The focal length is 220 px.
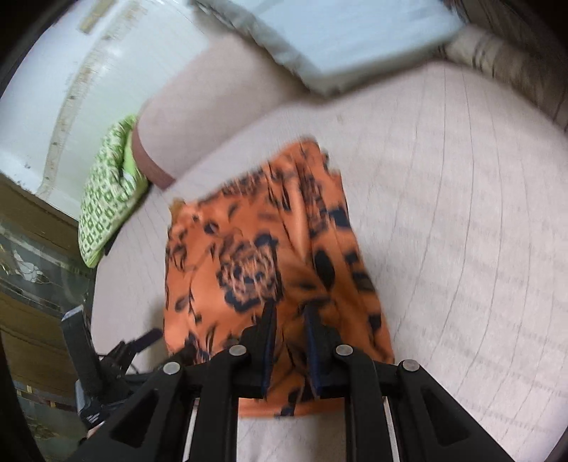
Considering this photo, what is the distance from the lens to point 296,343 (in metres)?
0.142

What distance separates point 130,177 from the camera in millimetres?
494

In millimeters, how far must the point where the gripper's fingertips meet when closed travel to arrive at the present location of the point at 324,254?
56

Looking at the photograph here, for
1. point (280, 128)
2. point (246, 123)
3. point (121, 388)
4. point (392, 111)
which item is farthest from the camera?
point (246, 123)

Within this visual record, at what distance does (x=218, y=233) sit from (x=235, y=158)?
205 millimetres

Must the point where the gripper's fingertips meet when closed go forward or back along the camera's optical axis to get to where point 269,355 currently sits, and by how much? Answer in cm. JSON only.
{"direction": "back", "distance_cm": 4.9}

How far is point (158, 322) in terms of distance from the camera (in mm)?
322

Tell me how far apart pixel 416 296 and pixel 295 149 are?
0.191 metres

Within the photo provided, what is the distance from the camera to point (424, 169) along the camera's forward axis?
6.92 inches

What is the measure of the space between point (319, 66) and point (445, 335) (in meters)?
0.325

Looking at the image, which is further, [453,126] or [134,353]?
[134,353]

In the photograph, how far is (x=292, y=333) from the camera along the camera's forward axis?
0.146 m

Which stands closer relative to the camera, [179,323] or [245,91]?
[179,323]

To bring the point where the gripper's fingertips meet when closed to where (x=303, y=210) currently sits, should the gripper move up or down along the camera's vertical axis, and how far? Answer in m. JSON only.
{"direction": "up", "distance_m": 0.070}

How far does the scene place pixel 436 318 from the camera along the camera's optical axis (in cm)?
13.1

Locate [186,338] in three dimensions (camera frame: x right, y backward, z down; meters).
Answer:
(-0.112, -0.212, 0.098)

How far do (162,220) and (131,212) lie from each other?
26.5 centimetres

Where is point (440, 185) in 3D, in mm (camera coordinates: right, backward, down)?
(138, -162, -57)

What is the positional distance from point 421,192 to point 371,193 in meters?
0.051

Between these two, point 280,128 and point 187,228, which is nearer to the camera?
point 187,228

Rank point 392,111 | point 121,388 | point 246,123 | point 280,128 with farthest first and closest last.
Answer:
point 246,123
point 280,128
point 392,111
point 121,388

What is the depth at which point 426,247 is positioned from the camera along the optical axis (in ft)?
0.508

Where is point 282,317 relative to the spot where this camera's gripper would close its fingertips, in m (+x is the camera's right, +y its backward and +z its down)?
(-0.005, -0.026, 0.013)

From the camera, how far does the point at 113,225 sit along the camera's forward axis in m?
0.550

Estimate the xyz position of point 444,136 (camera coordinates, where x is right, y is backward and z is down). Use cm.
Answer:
(16.5, -17.0, -11.9)

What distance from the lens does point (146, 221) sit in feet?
1.725

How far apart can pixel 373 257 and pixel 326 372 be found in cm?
12.9
